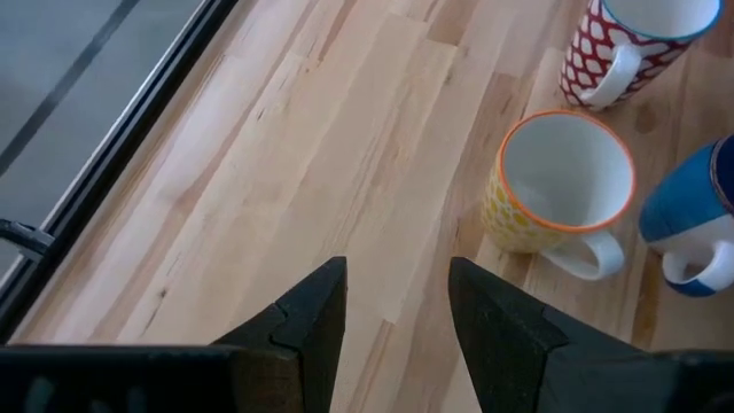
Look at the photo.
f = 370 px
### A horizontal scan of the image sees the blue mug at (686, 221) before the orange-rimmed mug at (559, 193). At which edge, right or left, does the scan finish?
left

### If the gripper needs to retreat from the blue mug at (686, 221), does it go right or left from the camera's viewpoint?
left

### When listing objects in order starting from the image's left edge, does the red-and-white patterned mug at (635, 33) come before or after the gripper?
after

